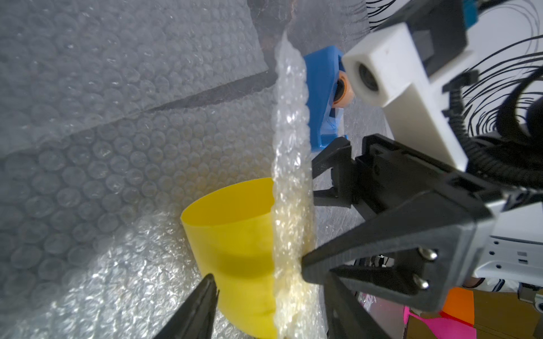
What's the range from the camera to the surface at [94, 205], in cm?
~10.9 cm.

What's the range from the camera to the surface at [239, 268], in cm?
~10.1 cm.

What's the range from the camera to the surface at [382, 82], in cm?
~9.2 cm.

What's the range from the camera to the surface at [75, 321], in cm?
~10.3 cm.

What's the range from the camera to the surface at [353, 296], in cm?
~7.4 cm.

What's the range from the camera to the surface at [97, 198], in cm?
~11.0 cm.

